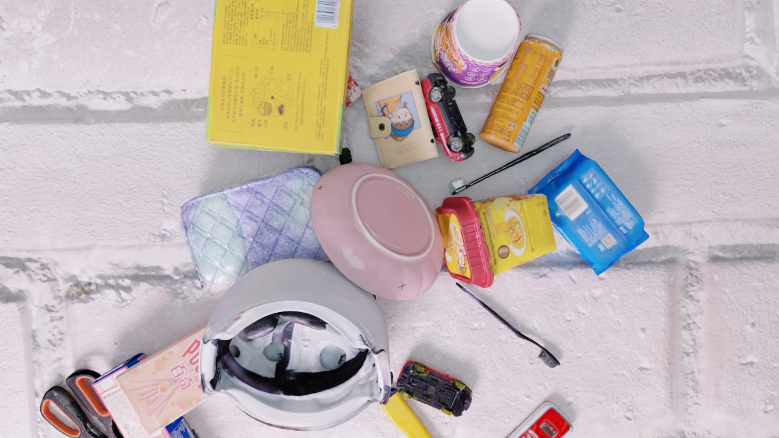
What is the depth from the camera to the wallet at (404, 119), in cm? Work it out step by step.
Opposite edges: (387, 78), (410, 164)
Physical size parallel to the image plane ≈ 11.6 cm
Apparent size = √((410 - 387)² + (164 - 78)²) = 89 px
Focal length ≈ 560 px
Depth = focal length · physical size / apparent size = 560 · 11.6 / 89 = 73.0 cm
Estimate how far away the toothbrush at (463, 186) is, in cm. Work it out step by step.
Opposite edges: (451, 191), (569, 133)
Physical size parallel to the image plane ≈ 17.9 cm
Apparent size = √((569 - 451)² + (191 - 133)²) = 131 px
Depth = focal length · physical size / apparent size = 560 · 17.9 / 131 = 76.5 cm
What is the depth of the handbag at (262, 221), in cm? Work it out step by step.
Opposite edges: (180, 216), (321, 173)
Physical size parallel to the image plane ≈ 19.1 cm
Apparent size = √((321 - 180)² + (216 - 173)²) = 147 px
Depth = focal length · physical size / apparent size = 560 · 19.1 / 147 = 72.8 cm
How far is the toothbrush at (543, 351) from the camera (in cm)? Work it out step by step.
Opposite edges: (457, 282), (555, 367)
Physical size parallel to the image plane ≈ 18.0 cm
Apparent size = √((555 - 457)² + (367 - 282)²) = 130 px
Depth = focal length · physical size / apparent size = 560 · 18.0 / 130 = 77.5 cm
